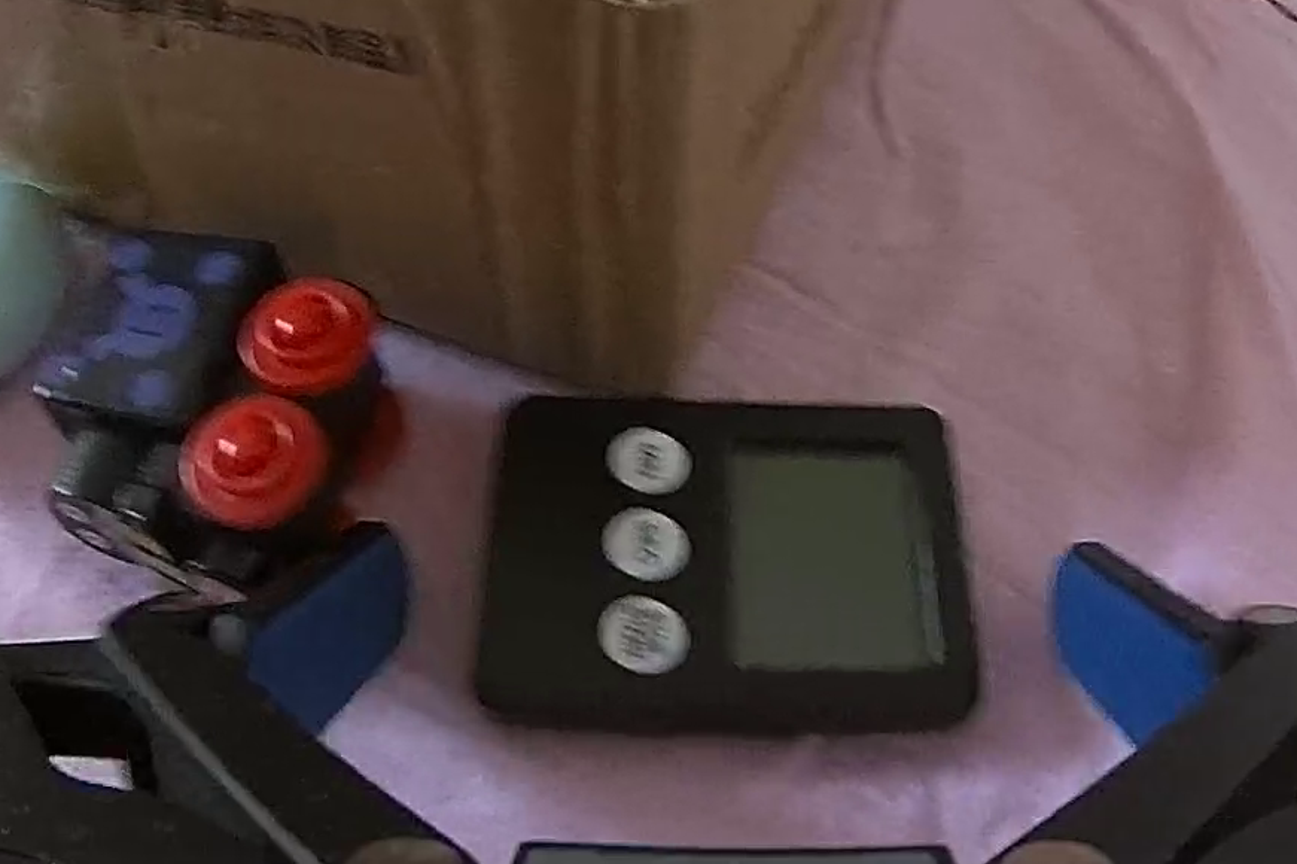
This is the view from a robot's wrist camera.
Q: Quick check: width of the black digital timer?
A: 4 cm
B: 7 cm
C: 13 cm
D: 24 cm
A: B
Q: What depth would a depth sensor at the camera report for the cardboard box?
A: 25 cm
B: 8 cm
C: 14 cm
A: C
